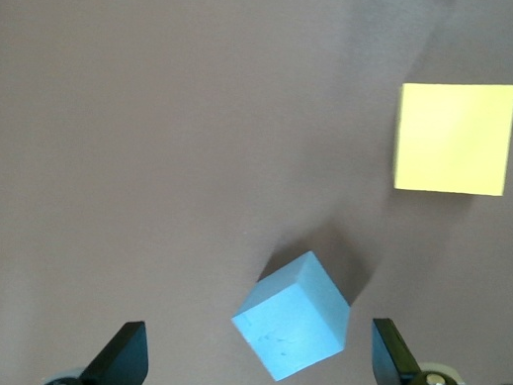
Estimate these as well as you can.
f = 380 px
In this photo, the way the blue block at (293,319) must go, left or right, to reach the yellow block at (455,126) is right.
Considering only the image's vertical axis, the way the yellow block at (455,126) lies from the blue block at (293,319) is up.
